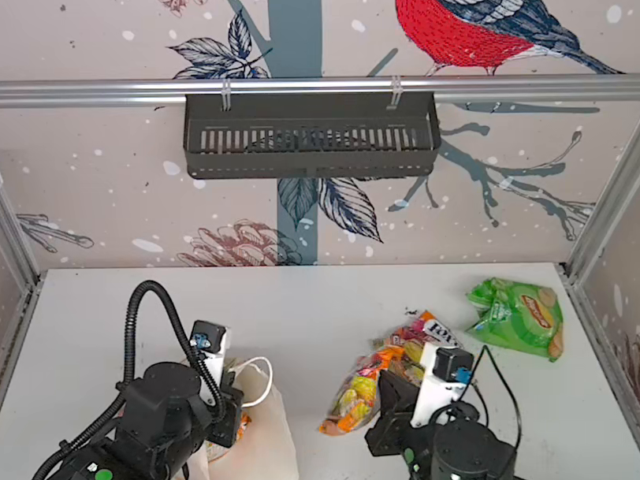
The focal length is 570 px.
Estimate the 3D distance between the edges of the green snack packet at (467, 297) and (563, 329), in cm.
18.1
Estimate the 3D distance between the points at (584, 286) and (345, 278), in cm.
52.4
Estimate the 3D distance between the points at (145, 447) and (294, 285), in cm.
75.4
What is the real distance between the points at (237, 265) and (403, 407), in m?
0.694
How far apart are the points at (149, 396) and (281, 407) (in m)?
0.283
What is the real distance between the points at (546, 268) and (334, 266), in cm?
45.5
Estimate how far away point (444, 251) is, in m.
1.253
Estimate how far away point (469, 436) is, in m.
0.521
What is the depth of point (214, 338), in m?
0.632
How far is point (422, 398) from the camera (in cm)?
60.5
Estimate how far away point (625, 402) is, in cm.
106.1
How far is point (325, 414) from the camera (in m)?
0.745
